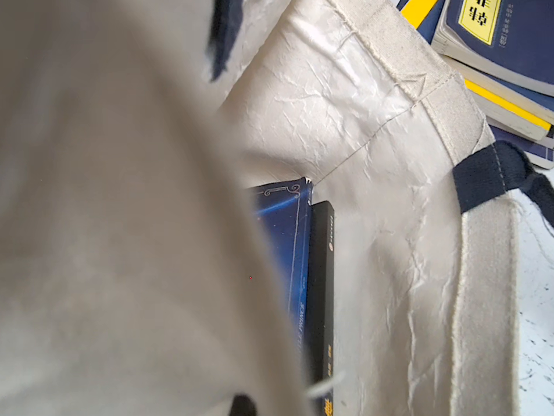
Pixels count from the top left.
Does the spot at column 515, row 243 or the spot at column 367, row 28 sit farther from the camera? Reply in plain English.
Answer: The farther one is the spot at column 367, row 28.
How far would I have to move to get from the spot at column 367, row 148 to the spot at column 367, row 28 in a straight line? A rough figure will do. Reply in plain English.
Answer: I'd say 0.05 m.
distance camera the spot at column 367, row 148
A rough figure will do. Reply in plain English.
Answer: The depth is 0.19 m.
